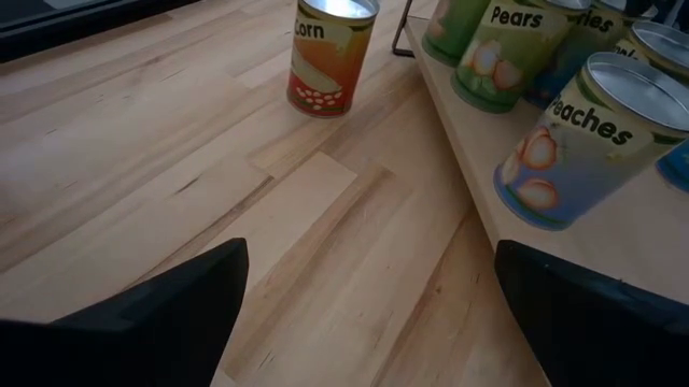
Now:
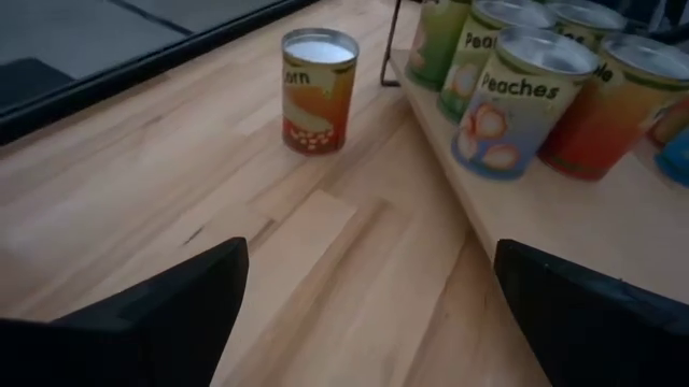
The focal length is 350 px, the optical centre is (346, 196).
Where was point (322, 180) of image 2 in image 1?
[325, 142]
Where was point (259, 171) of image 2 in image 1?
[261, 126]
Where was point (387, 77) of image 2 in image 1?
[399, 46]
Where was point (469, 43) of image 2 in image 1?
[496, 17]
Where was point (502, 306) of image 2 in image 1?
[494, 285]
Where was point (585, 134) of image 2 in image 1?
hidden
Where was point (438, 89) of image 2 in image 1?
[455, 64]
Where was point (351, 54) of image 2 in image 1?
[370, 11]
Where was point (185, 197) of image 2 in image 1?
[182, 144]
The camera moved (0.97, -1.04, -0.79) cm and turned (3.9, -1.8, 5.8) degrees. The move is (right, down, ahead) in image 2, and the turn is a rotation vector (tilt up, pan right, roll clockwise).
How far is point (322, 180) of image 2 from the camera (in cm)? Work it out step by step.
Same point in image 1: (325, 142)
Lens distortion: small
Corrected for the turn = (325, 142) rotated by (-3.9, 1.8, -5.8) degrees = (332, 168)
Parallax in y = 168 - 180 = -12 px
Pixels from centre = 168 - 196 = -28 px
Depth = (focal length × move down - pixels from centre × move ahead) / parallax = (350 × (-1.04) - (-28) × (-0.79)) / (-12) = (-364 - 22.12) / (-12) = -386.12 / (-12) = 32.2 cm
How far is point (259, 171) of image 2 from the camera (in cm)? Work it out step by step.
Same point in image 1: (261, 126)
Lens distortion: small
Corrected for the turn = (261, 126) rotated by (-3.9, 1.8, -5.8) degrees = (268, 159)
Parallax in y = 159 - 171 = -12 px
Pixels from centre = 159 - 196 = -37 px
Depth = (focal length × move down - pixels from centre × move ahead) / parallax = (350 × (-1.04) - (-37) × (-0.79)) / (-12) = (-364 - 29.23) / (-12) = -393.23 / (-12) = 32.8 cm
